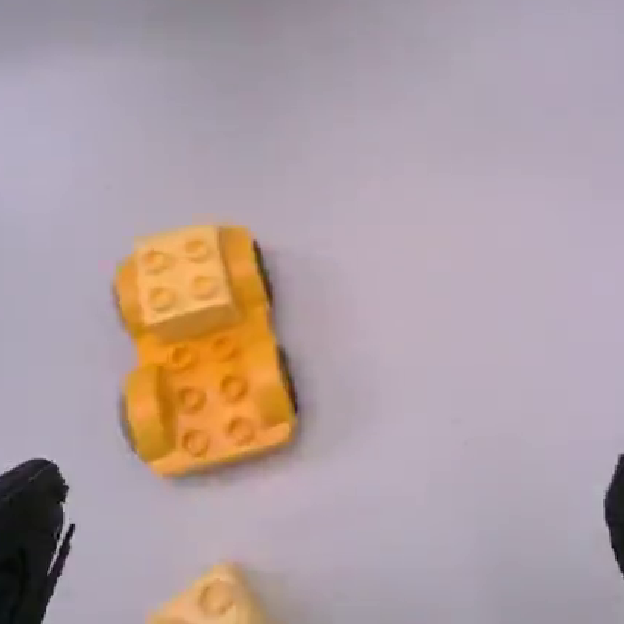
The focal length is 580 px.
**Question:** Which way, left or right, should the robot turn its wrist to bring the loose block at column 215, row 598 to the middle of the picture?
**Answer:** left

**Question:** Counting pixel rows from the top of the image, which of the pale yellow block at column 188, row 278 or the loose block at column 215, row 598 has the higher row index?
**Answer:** the loose block

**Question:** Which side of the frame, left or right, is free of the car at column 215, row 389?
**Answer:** right

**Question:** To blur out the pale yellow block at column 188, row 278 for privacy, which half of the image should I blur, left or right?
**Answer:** left

